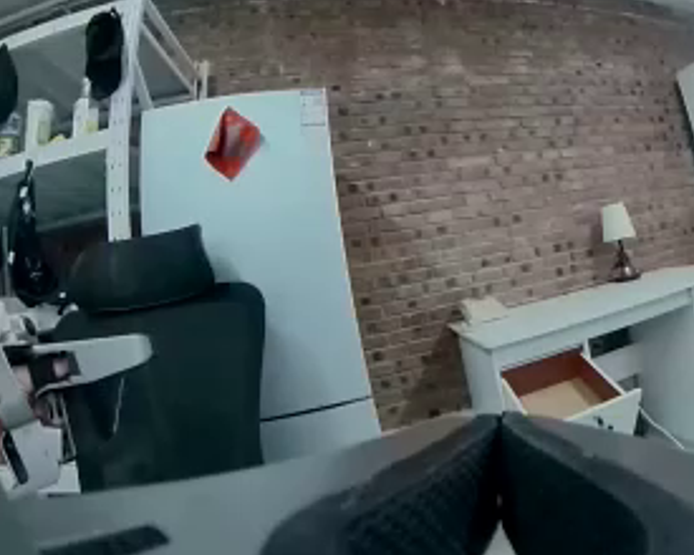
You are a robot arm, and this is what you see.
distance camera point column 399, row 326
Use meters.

1.614 m.

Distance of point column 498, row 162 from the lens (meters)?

1.611 m.

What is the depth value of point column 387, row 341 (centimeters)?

161.4 cm.

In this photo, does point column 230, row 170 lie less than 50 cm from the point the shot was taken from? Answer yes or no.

No.

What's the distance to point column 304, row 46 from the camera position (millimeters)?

1661 mm.

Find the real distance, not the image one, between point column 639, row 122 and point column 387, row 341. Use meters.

1.821 m.

